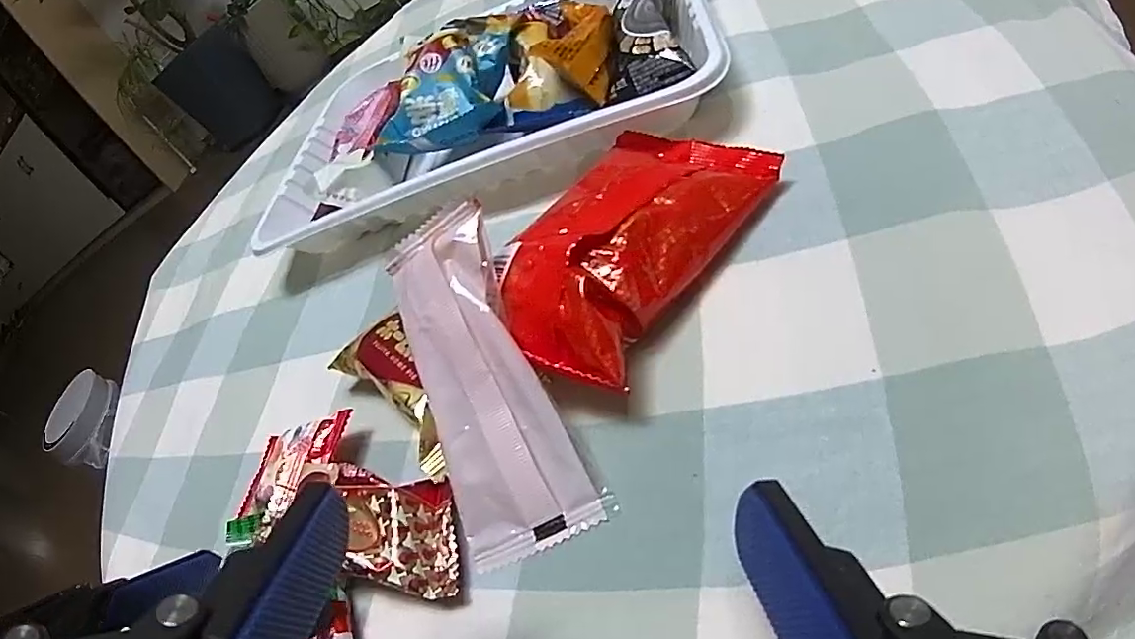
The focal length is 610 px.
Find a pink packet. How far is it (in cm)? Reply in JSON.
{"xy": [522, 488], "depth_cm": 17.3}
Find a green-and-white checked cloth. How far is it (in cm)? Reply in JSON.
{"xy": [956, 335], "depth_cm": 14.2}
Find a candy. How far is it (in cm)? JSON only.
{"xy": [587, 278], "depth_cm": 18.2}
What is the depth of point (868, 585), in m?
0.075
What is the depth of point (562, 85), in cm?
27.8
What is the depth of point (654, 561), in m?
0.150
